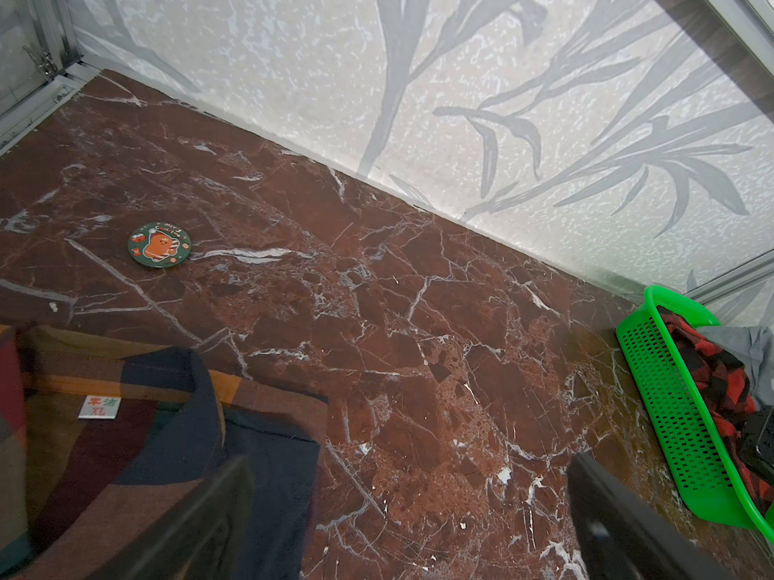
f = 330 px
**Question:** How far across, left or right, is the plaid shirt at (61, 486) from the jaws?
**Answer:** left: 20.3 cm

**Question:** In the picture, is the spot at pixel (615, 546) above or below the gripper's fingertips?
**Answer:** below

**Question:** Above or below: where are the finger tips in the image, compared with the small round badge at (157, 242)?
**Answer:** below

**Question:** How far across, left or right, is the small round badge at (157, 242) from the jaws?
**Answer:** left: 23.9 cm

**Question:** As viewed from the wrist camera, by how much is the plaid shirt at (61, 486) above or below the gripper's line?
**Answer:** down: 9.5 cm

